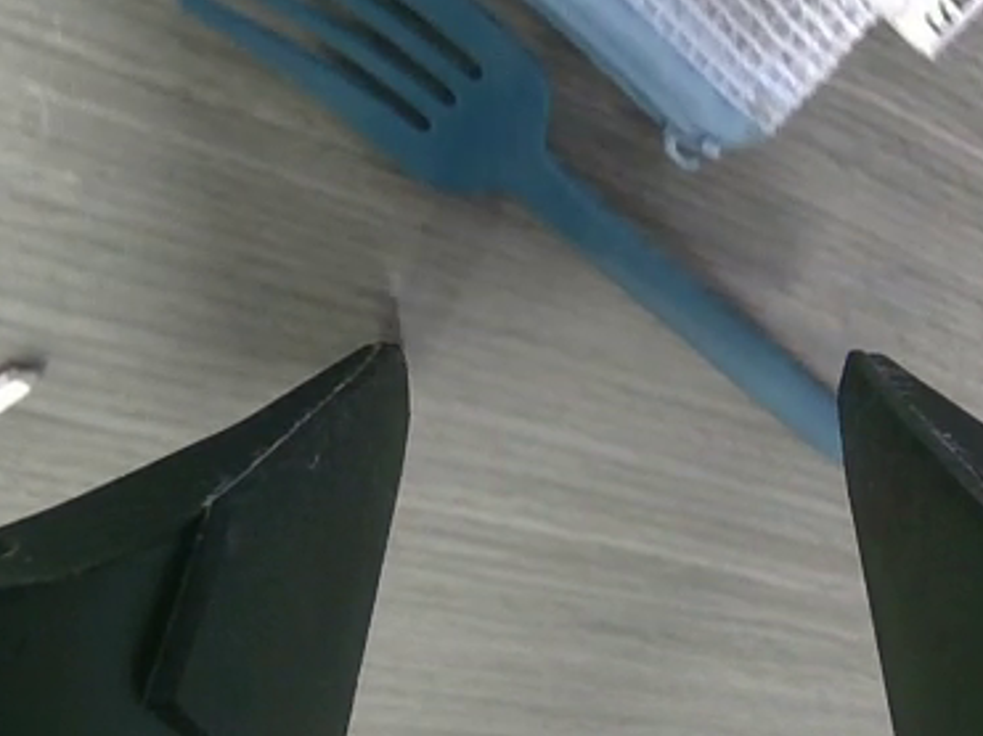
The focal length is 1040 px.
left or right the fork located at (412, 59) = Left.
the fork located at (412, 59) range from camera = 0.132 meters.
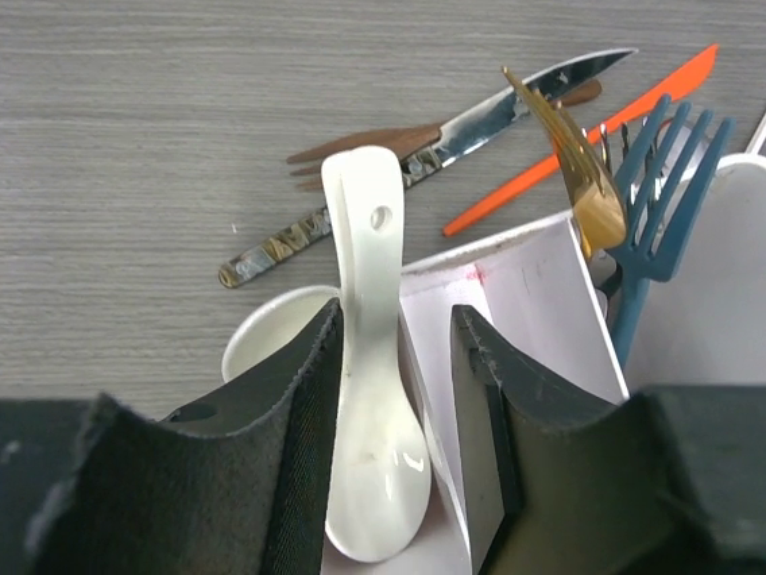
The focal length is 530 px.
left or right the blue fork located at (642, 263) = Right.
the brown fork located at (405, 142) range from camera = 0.259 meters.
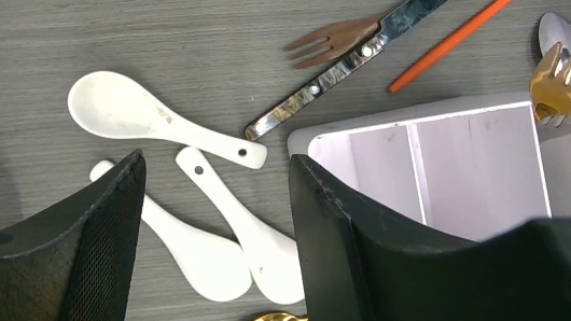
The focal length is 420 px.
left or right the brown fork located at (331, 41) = Right.
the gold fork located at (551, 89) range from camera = 0.179 meters.
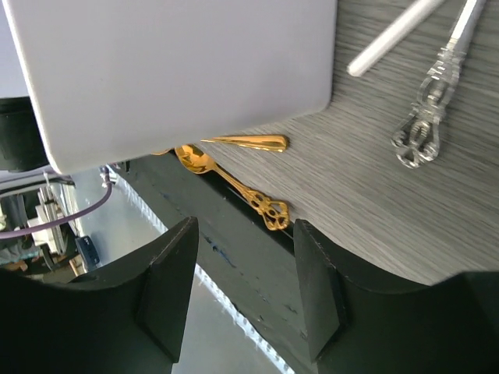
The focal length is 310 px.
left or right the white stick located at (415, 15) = Right.
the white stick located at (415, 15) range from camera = 0.121 meters.
